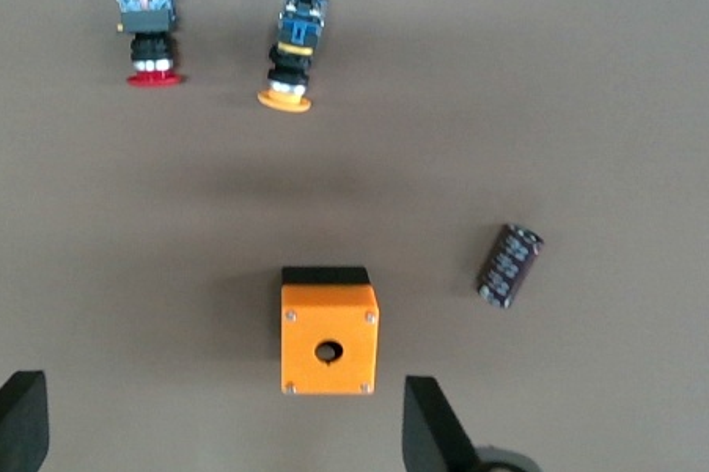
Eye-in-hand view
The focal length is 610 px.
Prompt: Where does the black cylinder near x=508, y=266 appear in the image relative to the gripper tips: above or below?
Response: above

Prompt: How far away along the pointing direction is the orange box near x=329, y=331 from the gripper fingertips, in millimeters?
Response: ~282 mm

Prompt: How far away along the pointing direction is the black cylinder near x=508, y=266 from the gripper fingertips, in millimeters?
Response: ~310 mm

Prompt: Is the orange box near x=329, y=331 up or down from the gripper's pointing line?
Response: down

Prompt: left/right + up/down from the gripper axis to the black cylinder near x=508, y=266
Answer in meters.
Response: 0.201 m to the right, 0.054 m down

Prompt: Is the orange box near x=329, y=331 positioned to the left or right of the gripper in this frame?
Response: right

